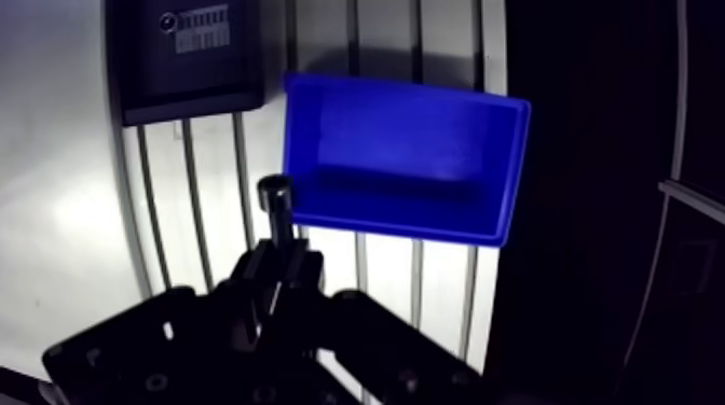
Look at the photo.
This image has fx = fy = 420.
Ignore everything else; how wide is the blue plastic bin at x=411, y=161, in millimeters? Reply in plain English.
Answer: Looks like 100 millimetres.
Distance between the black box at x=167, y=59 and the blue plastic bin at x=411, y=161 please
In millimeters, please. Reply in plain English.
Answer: I'd say 227 millimetres.
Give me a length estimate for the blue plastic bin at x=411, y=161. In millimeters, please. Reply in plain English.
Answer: I'd put the blue plastic bin at x=411, y=161 at 169 millimetres.
